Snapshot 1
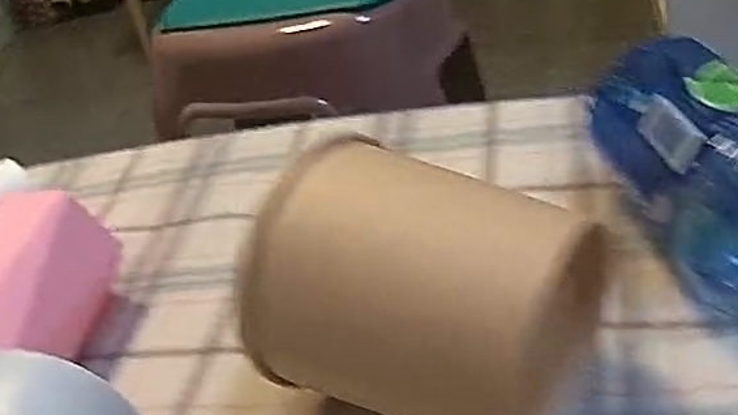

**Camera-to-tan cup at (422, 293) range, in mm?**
~209 mm.

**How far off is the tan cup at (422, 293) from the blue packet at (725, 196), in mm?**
~107 mm.

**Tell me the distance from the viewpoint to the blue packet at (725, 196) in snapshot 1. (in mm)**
~248 mm.

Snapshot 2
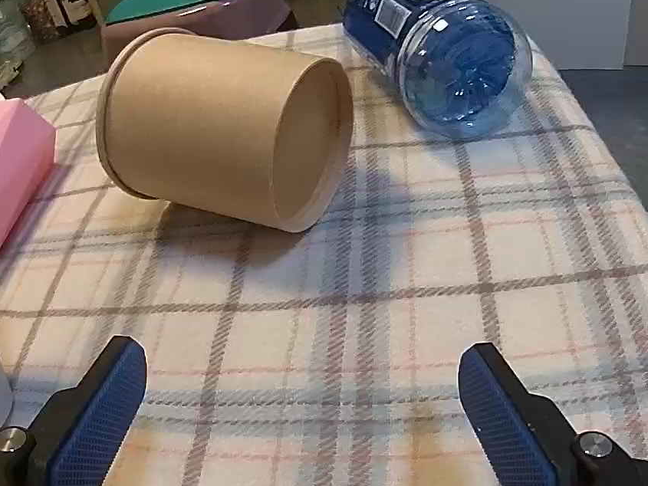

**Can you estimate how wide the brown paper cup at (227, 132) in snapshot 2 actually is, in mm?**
~73 mm.

